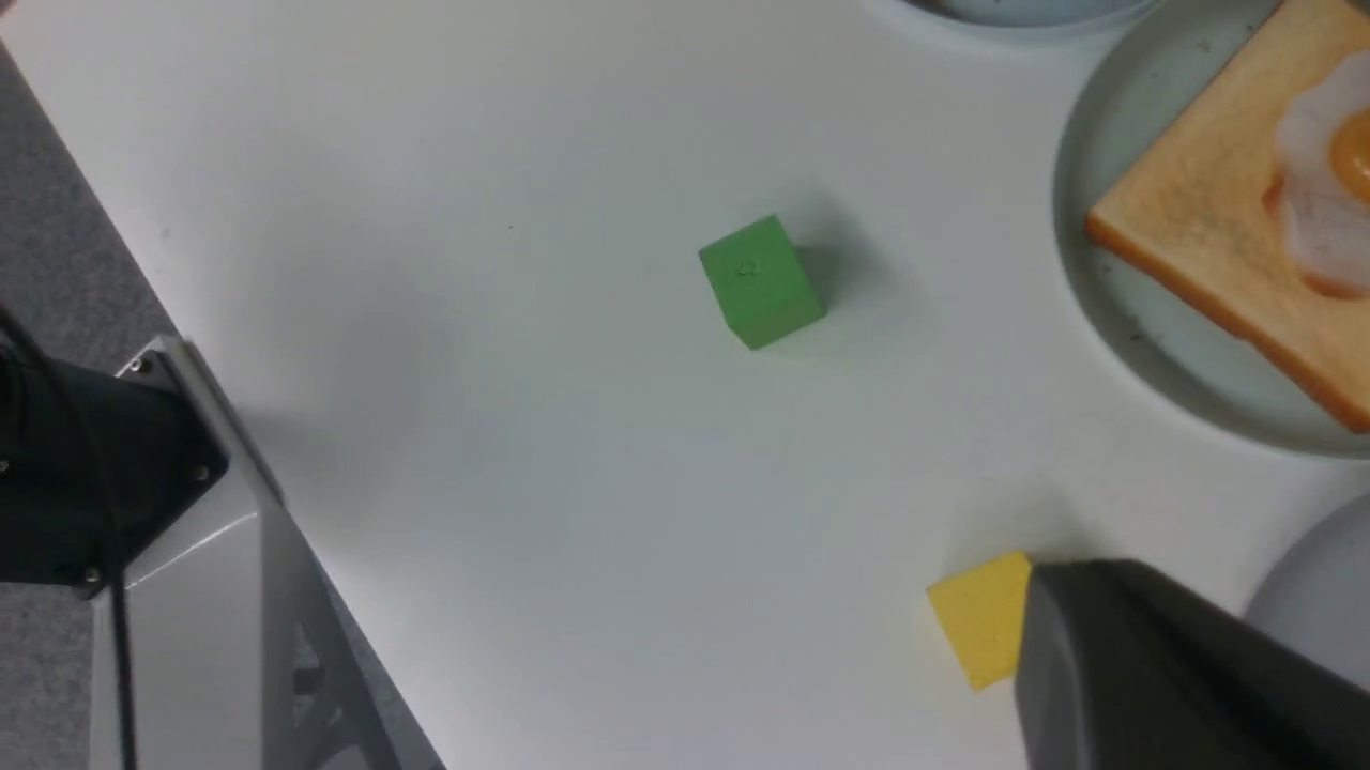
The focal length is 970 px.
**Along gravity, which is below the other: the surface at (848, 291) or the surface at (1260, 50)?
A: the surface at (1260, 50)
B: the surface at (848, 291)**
B: the surface at (848, 291)

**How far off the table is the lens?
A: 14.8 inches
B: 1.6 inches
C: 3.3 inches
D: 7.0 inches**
A: 14.8 inches

